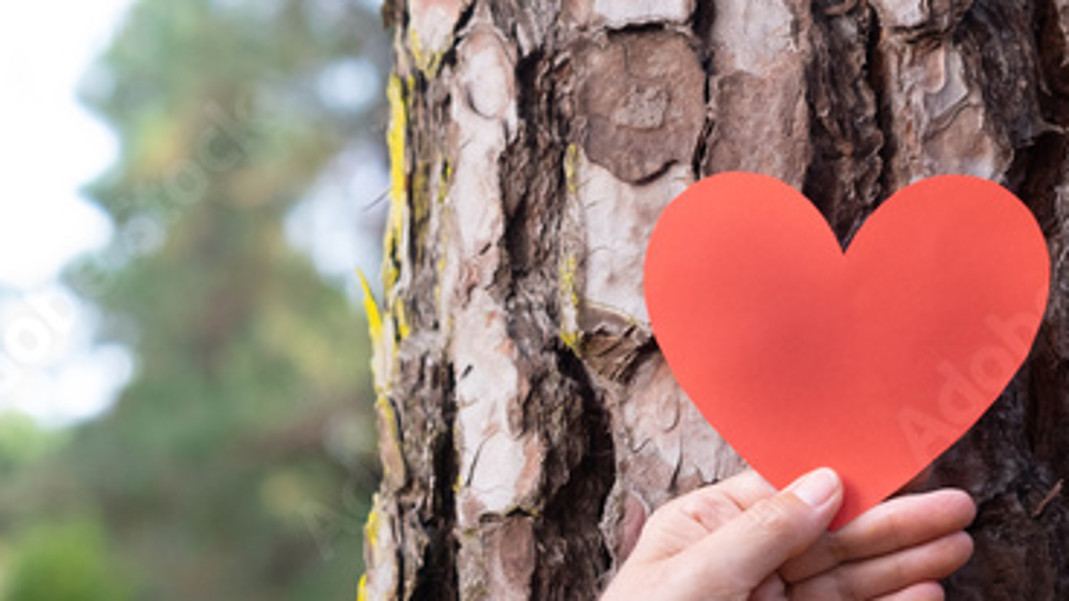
Set the gripper width for the red paper heart: how wide is it? Use cm.
Answer:
13.6 centimeters.
The red paper heart — depth? Use cm.
Answer:
57.3 centimeters.
